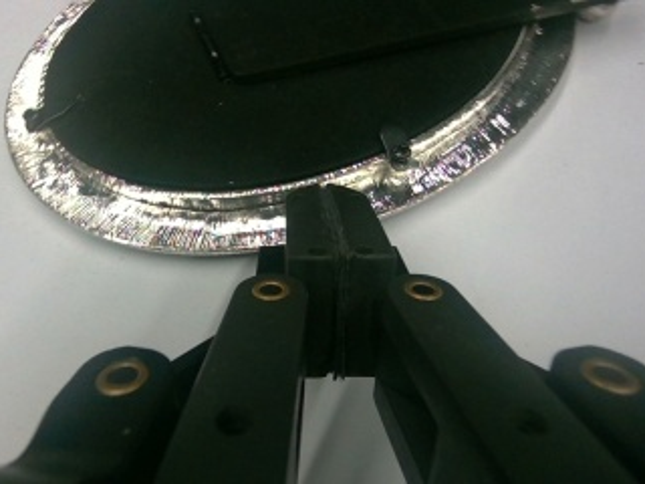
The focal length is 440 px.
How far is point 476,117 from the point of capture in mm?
124

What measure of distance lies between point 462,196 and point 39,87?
13.0 cm

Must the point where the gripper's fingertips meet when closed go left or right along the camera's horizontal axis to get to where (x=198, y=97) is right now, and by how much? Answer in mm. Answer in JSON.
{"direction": "left", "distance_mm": 34}

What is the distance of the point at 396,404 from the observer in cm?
7.6

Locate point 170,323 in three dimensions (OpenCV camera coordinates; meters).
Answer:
(-0.037, 0.020, 0.104)

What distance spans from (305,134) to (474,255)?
5.5 cm

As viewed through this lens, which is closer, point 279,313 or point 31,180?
point 279,313

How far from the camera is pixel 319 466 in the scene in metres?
0.09

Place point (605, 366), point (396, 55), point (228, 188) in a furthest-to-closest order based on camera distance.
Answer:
point (396, 55), point (228, 188), point (605, 366)

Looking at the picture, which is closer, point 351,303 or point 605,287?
point 351,303

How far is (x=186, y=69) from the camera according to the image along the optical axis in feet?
0.43

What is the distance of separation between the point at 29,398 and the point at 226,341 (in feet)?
0.22

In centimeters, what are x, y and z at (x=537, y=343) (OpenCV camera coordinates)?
(5.0, 2.4, 10.5)

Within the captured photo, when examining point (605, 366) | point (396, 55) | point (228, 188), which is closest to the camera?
point (605, 366)

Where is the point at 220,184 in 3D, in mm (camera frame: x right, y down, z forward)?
(-27, -15, 113)

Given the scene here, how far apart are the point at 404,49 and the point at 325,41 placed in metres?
0.02

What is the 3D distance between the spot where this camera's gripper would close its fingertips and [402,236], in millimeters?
23

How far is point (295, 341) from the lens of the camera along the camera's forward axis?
2.45 inches

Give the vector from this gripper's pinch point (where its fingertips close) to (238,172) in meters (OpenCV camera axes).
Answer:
(-0.020, -0.014, 0.007)

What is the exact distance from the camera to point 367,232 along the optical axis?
8.4cm

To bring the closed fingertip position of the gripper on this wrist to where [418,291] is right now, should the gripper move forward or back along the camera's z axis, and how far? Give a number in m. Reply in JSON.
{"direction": "back", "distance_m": 0.032}

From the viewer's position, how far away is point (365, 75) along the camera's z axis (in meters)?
0.13

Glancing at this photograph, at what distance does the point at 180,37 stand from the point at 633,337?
150 millimetres

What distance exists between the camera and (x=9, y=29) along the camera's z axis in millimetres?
141

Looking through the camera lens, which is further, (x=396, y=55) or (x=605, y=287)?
(x=396, y=55)

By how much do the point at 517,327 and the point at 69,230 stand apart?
0.382 feet

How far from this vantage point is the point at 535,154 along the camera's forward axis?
12.6 centimetres
